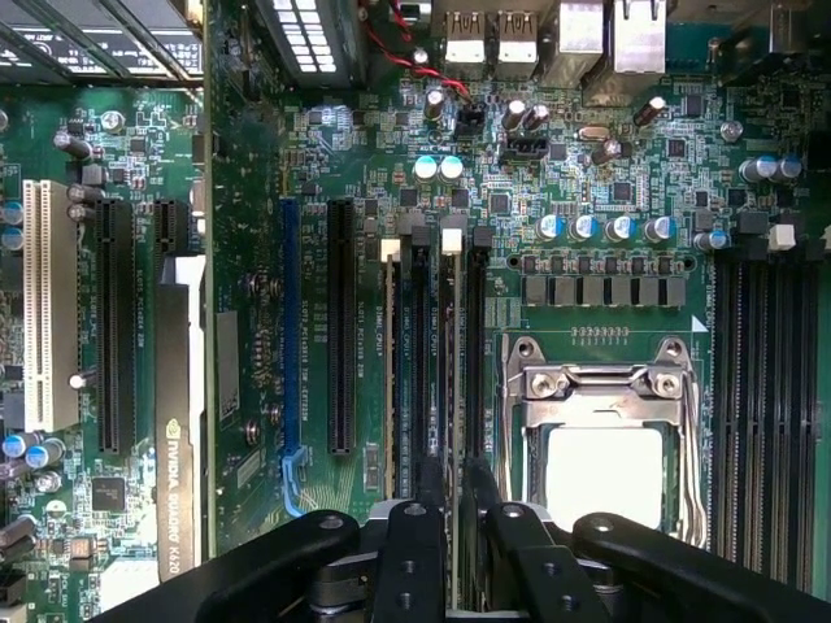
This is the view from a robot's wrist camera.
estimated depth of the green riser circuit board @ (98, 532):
18.8 cm
